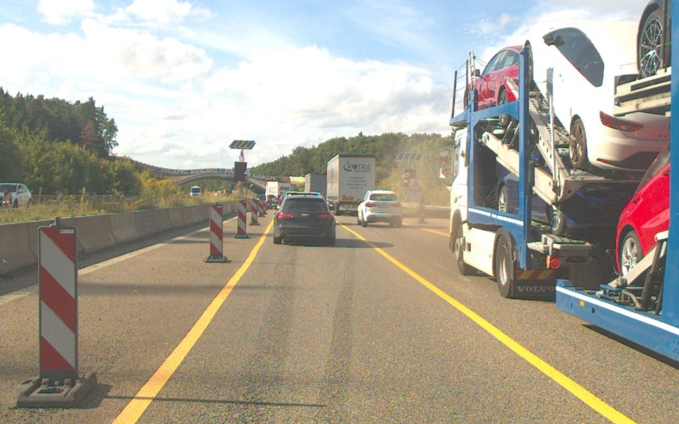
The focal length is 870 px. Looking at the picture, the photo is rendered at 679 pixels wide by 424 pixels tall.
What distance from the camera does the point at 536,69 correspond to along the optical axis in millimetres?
11807

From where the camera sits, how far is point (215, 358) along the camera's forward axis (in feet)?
26.0

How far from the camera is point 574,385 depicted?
7.06 meters

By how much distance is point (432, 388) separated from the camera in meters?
6.93

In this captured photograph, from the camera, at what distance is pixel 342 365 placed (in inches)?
304

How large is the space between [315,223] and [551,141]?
44.2ft

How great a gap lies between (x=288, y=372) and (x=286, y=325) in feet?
8.01

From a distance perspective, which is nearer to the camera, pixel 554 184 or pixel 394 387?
pixel 394 387

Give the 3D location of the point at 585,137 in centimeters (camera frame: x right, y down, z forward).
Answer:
(317, -91, 1123)

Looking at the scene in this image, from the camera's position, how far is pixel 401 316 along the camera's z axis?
35.6 feet

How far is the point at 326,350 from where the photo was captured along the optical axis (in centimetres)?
844

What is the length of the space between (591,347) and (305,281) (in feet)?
22.4

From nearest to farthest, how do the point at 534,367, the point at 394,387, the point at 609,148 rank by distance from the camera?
the point at 394,387 < the point at 534,367 < the point at 609,148

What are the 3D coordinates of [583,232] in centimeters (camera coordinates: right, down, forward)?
(325, 26, 1161)

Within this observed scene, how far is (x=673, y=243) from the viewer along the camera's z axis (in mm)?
8601

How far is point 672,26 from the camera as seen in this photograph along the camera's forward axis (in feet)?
26.2

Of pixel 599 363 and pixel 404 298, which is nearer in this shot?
pixel 599 363

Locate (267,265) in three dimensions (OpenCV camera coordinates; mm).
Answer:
(-1495, 1050, 17940)

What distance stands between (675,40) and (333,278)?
333 inches

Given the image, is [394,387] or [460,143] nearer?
[394,387]

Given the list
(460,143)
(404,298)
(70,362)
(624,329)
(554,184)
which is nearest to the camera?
(70,362)

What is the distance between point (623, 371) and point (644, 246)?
204 cm

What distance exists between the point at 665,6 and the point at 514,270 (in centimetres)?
563
